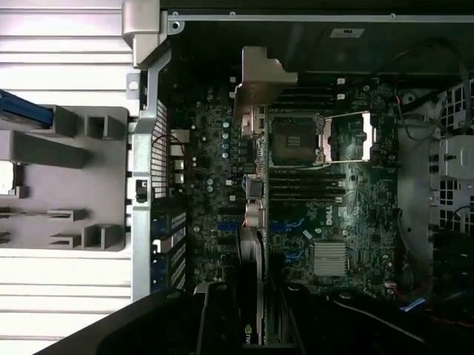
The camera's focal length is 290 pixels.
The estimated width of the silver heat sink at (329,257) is 0.043 m.
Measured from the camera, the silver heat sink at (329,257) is 0.390 m away.
